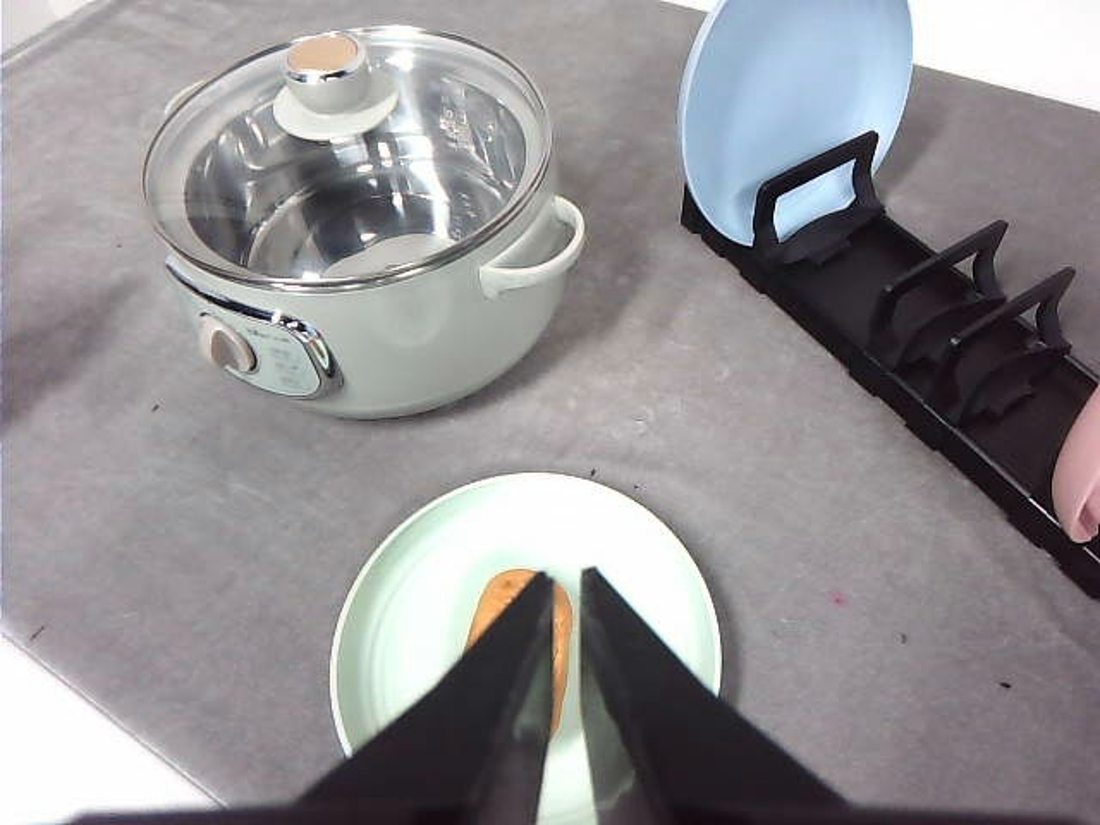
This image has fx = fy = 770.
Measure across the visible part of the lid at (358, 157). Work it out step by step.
Actual size ≈ 24.0 cm
Opposite edges: (145, 184), (549, 133)
Size in the image = sqrt((549 - 145)^2 + (184 - 133)^2) = 407 px
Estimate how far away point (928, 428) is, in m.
0.482
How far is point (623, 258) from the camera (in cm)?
59.4
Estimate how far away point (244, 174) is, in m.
0.518
